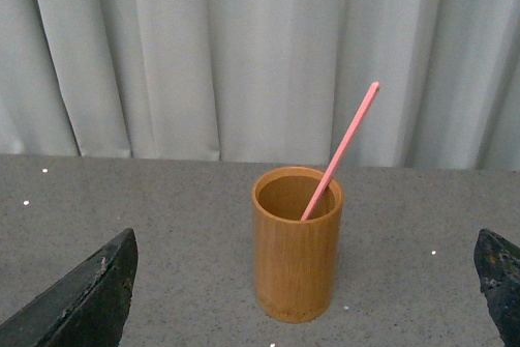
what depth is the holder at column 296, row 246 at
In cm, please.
34.4 cm

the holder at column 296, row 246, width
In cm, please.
7.4 cm

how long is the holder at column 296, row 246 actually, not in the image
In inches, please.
5.8 in

